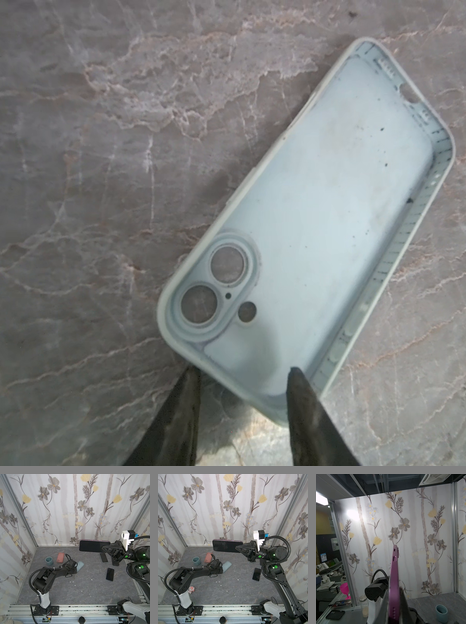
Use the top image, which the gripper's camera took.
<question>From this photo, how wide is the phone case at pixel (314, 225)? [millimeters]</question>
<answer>It measures about 83 mm.</answer>
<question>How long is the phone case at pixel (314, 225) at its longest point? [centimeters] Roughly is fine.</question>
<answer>16 cm.</answer>
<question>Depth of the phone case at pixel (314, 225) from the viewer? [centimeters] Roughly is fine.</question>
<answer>Its depth is about 12 cm.</answer>
